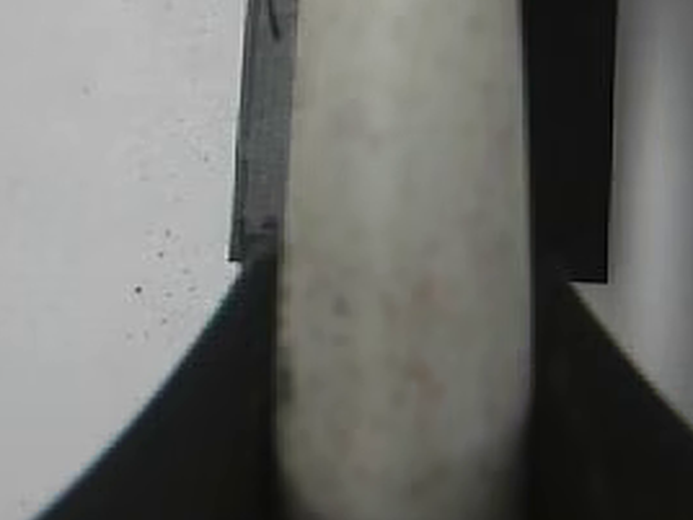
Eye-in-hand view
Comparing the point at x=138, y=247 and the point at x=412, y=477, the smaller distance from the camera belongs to the point at x=412, y=477.
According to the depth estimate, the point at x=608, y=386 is 9.3 centimetres from the camera.
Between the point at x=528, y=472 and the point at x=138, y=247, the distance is 18.9 centimetres.
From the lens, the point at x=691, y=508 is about 7.9 centimetres away.
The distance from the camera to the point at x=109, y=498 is 8.2 centimetres.
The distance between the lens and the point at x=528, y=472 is 9.3 centimetres.
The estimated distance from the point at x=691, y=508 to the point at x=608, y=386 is 1.5 centimetres.
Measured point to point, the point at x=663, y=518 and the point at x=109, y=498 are 3.4 centimetres apart.
